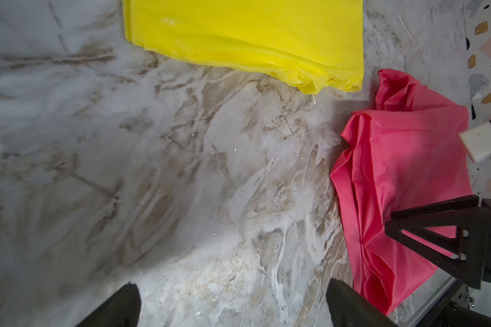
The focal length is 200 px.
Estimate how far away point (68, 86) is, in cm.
11.2
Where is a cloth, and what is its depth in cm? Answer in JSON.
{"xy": [401, 167], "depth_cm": 21.9}
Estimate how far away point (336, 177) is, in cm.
21.2
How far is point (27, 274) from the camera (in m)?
0.104
